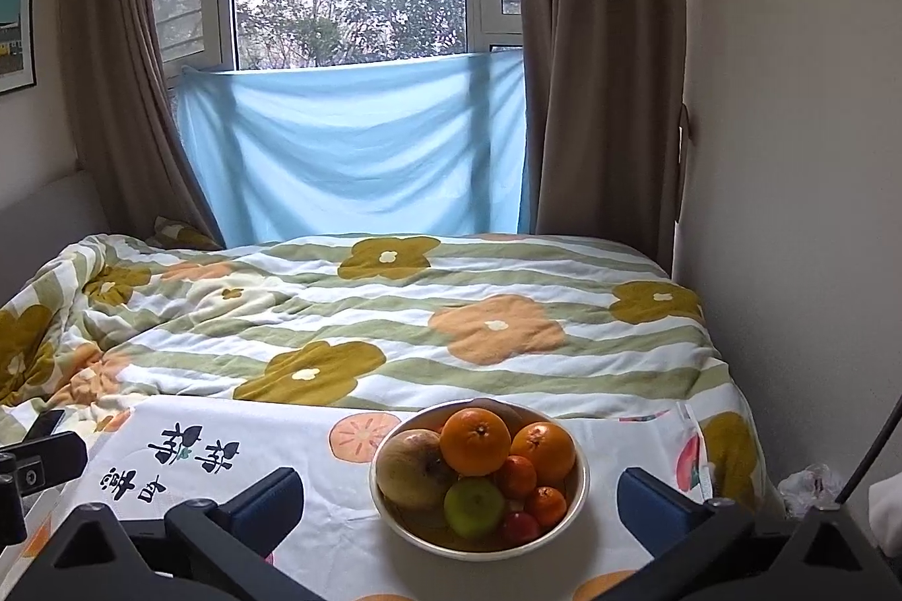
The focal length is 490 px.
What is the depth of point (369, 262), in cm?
135.7
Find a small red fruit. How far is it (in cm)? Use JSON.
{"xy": [520, 526], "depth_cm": 38.5}
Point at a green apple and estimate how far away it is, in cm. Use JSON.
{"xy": [473, 505], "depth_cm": 38.9}
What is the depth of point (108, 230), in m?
1.560
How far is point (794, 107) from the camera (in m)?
0.751
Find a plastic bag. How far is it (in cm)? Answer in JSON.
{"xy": [810, 487], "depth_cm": 71.7}
